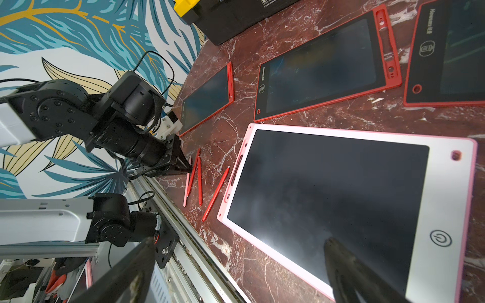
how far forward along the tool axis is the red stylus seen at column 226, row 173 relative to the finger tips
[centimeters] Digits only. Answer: 23.0
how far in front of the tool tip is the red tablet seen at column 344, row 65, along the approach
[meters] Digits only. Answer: 0.234
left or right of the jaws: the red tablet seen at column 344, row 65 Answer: right
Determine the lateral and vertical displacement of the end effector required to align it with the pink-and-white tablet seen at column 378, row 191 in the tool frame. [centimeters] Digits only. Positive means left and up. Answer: -15.7, -3.8
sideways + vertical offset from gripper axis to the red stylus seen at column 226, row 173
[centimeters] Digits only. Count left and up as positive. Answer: 2.7, -11.0
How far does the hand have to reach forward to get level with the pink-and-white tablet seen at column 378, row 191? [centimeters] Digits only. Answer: 9.1
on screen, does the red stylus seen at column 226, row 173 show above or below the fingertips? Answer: above
